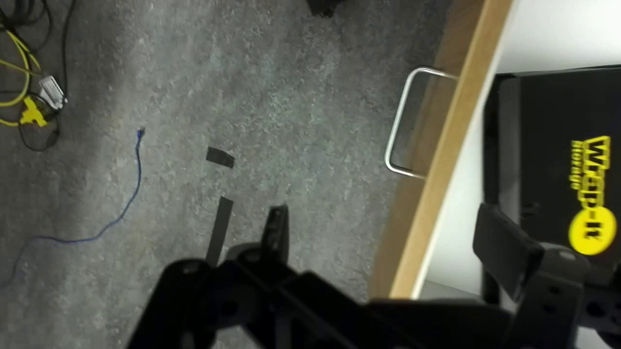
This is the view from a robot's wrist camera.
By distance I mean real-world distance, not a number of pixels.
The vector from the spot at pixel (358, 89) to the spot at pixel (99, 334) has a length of 138.5 centimetres.
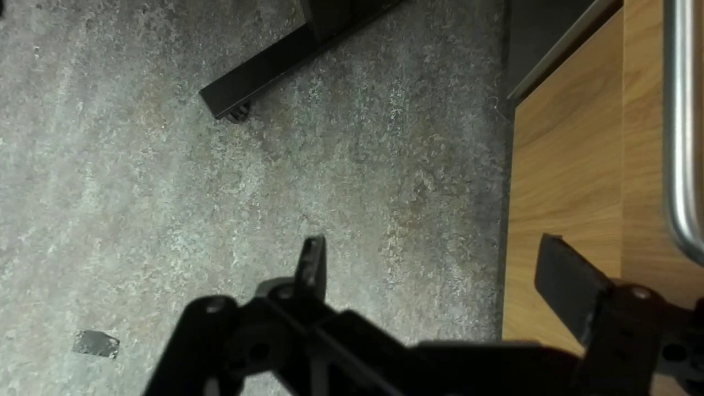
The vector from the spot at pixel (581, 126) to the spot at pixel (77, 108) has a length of 101.2 centimetres.
